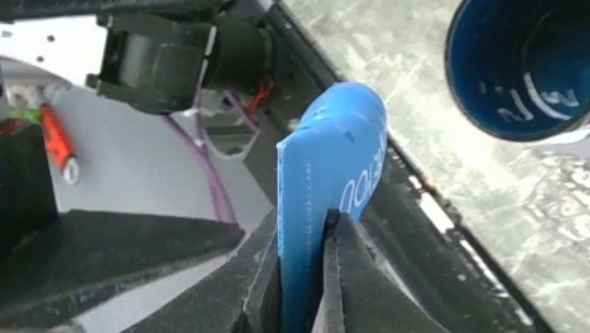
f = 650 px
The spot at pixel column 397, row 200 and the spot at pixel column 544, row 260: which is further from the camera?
The spot at pixel column 397, row 200
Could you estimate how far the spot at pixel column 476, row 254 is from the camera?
439mm
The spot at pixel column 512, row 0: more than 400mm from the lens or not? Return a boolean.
False
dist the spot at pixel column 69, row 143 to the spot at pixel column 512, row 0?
625mm
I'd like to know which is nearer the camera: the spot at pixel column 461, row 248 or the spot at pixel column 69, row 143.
The spot at pixel column 461, row 248
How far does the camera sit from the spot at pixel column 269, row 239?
121mm
